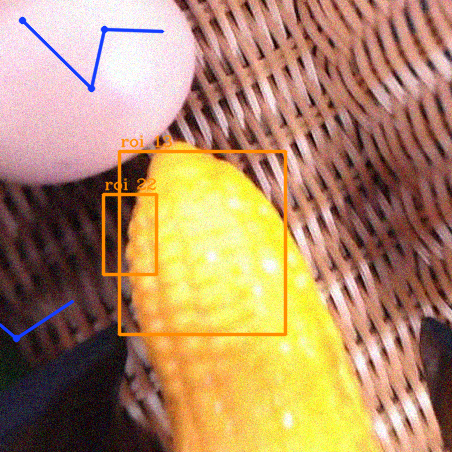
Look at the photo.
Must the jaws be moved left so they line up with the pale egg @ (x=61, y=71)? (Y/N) Y.
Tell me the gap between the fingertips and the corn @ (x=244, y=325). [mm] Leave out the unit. 19
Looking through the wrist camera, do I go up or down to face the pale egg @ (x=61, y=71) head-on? up
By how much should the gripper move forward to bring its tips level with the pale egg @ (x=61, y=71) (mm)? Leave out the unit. 7
